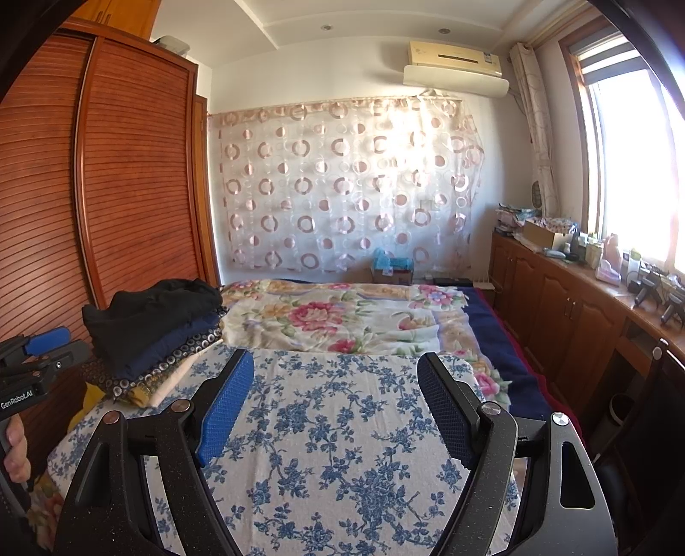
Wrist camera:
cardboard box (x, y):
(396, 274)
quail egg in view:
no
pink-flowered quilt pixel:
(334, 317)
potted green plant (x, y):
no potted green plant in view
